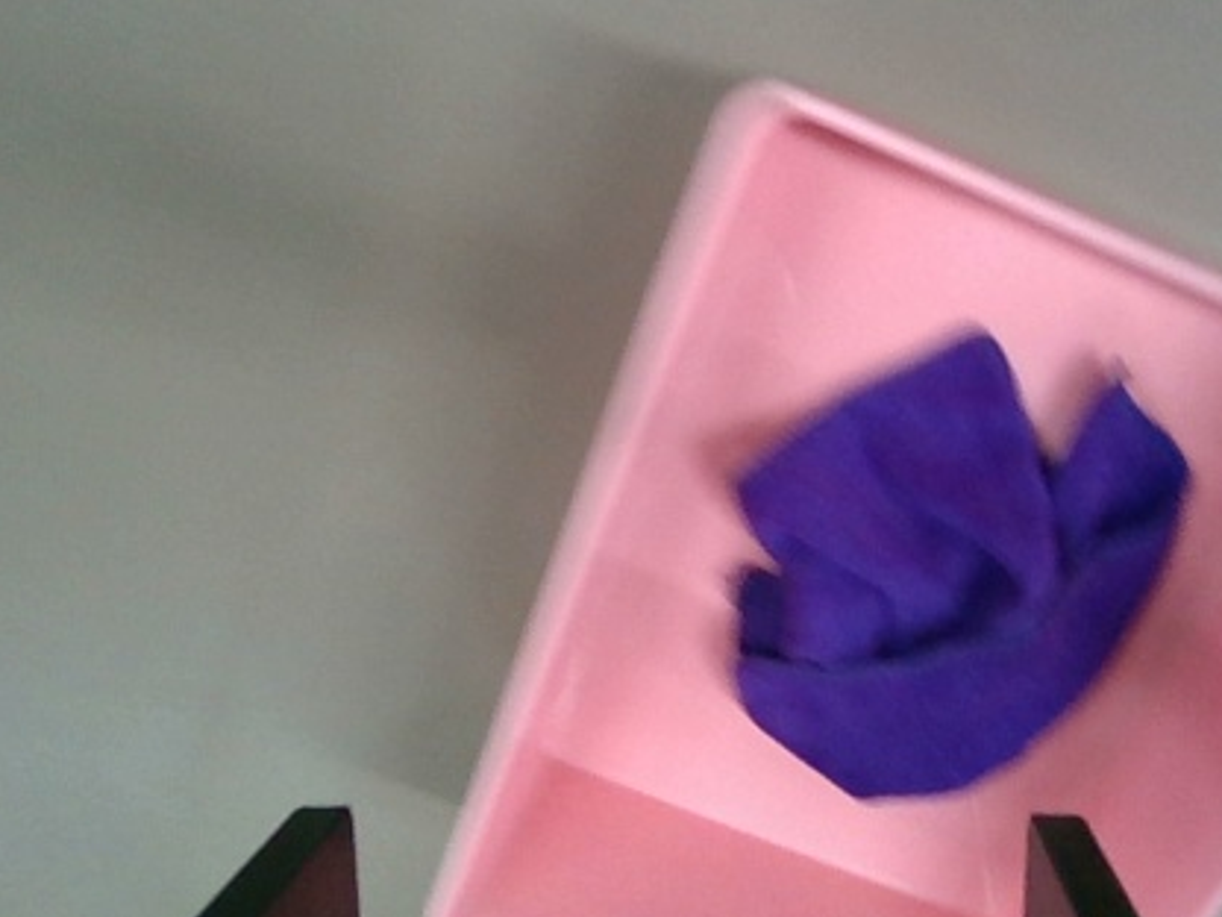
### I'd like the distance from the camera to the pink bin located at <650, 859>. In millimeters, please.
Roughly 473 millimeters from the viewpoint.

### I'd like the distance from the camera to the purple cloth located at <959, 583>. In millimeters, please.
Roughly 420 millimeters from the viewpoint.

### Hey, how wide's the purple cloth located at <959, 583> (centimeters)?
Around 18.9 centimeters, I'd say.

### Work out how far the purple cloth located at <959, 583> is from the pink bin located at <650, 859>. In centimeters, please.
It's about 18.0 centimeters.

